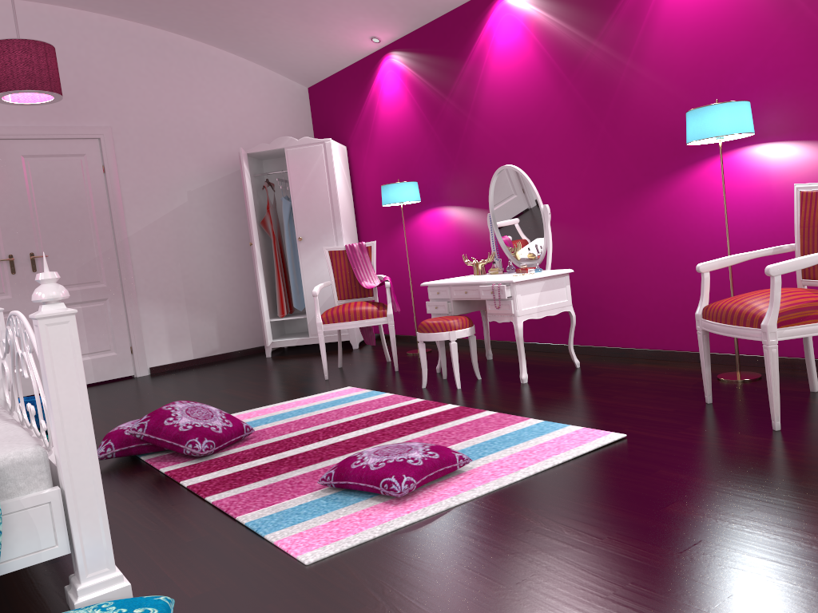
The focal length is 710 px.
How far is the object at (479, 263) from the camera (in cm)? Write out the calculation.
Edge pixels: (462, 258), (493, 258)
True size ≈ 20.2 cm
Size in the image = 493 − 462 = 31 px
Depth = focal length × true size / size in the image = 710 × 20.2 / 31 = 462.6 cm
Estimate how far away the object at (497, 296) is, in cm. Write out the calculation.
Edge pixels: (497, 284), (497, 309)
True size ≈ 14.2 cm
Size in the image = 309 − 284 = 25 px
Depth = focal length × true size / size in the image = 710 × 14.2 / 25 = 403.3 cm
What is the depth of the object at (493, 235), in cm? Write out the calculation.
Edge pixels: (487, 214), (497, 262)
True size ≈ 32.6 cm
Size in the image = √((497 − 487)² + (262 − 214)²) = 49 px
Depth = focal length × true size / size in the image = 710 × 32.6 / 49 = 472.4 cm
